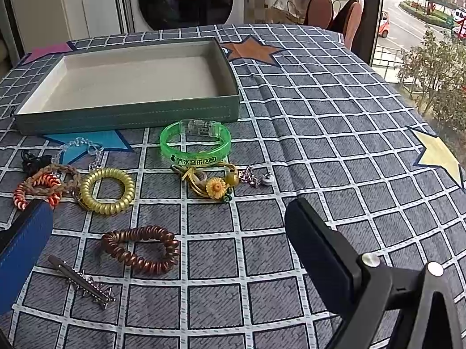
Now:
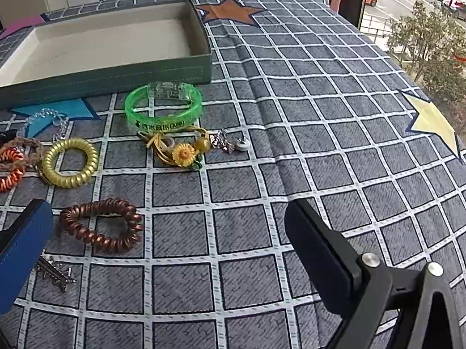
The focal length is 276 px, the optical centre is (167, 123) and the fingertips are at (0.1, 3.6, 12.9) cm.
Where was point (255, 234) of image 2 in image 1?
[279, 259]
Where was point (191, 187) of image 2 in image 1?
[222, 217]
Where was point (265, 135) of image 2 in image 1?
[287, 171]
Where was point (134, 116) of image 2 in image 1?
[169, 150]
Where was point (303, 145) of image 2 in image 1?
[321, 180]
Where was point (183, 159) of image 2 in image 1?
[216, 192]
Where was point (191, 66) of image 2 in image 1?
[220, 106]
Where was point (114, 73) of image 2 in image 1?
[147, 108]
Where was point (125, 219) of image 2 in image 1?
[164, 244]
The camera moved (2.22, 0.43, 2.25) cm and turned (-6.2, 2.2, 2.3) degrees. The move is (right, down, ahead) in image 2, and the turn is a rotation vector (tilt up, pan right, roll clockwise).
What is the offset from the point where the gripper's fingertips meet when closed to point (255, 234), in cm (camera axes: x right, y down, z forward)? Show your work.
Same point in image 1: (279, 259)
Lens distortion: too large to triangulate
Depth by eye ≈ 17.2 cm
Right of the camera ≈ 6.0 cm
Down from the camera ≈ 7.6 cm
Offset = (right, down, depth) - fingertips = (6.0, 7.6, 17.2) - (0.1, 3.6, 12.9) = (5.9, 4.0, 4.3) cm
Between the fingers? no
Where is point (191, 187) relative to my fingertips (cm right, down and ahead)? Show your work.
Same point in image 1: (222, 217)
Lens distortion: too large to triangulate
Depth by eye ≈ 20.5 cm
Right of the camera = (x - centre x) * depth / focal length = (191 - 167) * 20.5 / 276 = 1.8 cm
Down from the camera = (y - centre y) * depth / focal length = (187 - 123) * 20.5 / 276 = 4.8 cm
Offset = (right, down, depth) - fingertips = (1.8, 4.8, 20.5) - (0.1, 3.6, 12.9) = (1.7, 1.2, 7.6) cm
Between the fingers? no
